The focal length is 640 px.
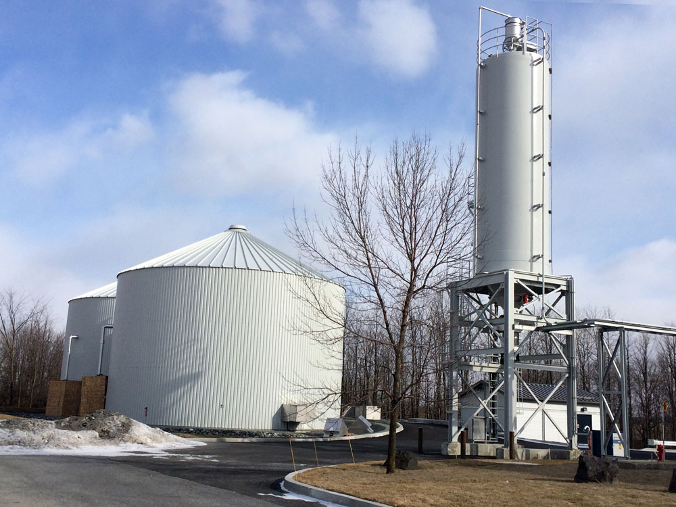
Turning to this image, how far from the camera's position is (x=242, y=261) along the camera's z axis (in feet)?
111

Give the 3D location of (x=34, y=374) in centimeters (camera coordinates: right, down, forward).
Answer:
(-3611, 1437, 7581)

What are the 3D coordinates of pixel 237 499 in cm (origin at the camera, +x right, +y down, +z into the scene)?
(-174, 426, 1103)

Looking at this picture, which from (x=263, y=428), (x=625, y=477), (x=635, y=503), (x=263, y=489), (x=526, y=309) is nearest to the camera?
(x=635, y=503)

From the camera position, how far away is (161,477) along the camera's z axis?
540 inches

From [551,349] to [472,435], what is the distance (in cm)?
3614

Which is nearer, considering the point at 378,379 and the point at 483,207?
the point at 378,379

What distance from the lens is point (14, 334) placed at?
7181cm

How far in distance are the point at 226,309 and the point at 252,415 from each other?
17.8ft

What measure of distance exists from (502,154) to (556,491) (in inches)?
573

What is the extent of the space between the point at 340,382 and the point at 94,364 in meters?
19.3

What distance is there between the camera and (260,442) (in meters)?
26.6

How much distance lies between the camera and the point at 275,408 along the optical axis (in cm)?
3203

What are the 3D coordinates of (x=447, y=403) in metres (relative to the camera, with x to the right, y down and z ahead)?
(4.50, 6.16, 26.08)

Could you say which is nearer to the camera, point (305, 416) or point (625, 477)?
point (625, 477)

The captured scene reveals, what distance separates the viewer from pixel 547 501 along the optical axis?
1059 cm

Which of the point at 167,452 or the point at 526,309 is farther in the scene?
the point at 526,309

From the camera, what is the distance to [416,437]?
3438 cm

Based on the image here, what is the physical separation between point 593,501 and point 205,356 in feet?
78.1

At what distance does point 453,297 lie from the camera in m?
23.9

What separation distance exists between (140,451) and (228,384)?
11237mm

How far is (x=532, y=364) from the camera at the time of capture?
23875 mm

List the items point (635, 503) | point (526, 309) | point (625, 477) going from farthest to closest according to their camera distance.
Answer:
1. point (526, 309)
2. point (625, 477)
3. point (635, 503)
